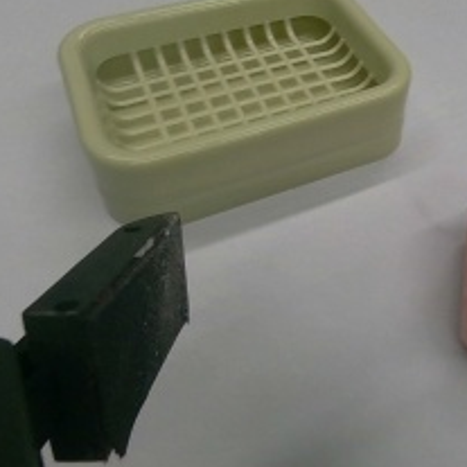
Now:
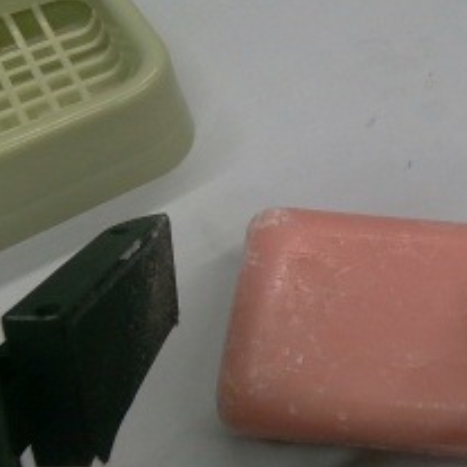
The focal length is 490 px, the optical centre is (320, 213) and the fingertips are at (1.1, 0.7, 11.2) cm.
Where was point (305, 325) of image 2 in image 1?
out of view
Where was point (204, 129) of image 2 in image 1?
[408, 130]
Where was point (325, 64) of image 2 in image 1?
out of view
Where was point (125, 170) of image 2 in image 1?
[359, 151]
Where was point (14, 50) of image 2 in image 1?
[271, 50]
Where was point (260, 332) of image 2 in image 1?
out of view
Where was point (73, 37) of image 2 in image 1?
[314, 45]
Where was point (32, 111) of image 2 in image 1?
[293, 97]
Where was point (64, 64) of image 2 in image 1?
[311, 64]
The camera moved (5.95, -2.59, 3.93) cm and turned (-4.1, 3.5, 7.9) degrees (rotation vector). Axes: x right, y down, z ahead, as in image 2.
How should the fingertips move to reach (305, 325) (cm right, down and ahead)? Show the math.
Match in image 1: out of view, so can't triangulate
Depth ≈ 10.4 cm
Right of the camera = (x − centre x) × depth ÷ focal length = (305 − 320) × 10.4 ÷ 490 = -0.3 cm
Down from the camera = (y − centre y) × depth ÷ focal length = (325 − 213) × 10.4 ÷ 490 = 2.4 cm
Offset = (right, down, depth) − fingertips = (-0.3, 2.4, 10.4) − (1.1, 0.7, 11.2) = (-1.4, 1.7, -0.8) cm
Is that point where the fingertips would close? maybe
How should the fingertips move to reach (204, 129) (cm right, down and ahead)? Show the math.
Match in image 1: (408, 130)
Lens distortion: small
Corrected for the turn = (408, 130) rotated by (4.1, -3.5, -7.9) degrees = (364, 85)
Disparity in x = 364 − 204 = 160 px
Pixels from centre = 364 − 320 = 44 px
Depth = (focal length × move right − pixels from centre × move ahead) ÷ disparity = (490 × 5.95 − 44 × 3.93) ÷ 160 = (2915.5 − 172.92) ÷ 160 = 2742.58 ÷ 160 = 17.1 cm
Right of the camera = (x − centre x) × depth ÷ focal length = (204 − 320) × 17.1 ÷ 490 = -4.0 cm
Down from the camera = (y − centre y) × depth ÷ focal length = (129 − 213) × 17.1 ÷ 490 = -2.9 cm
Offset = (right, down, depth) − fingertips = (-4.0, -2.9, 17.1) − (1.1, 0.7, 11.2) = (-5.1, -3.6, 5.9) cm
Is that point where the fingertips would close? no
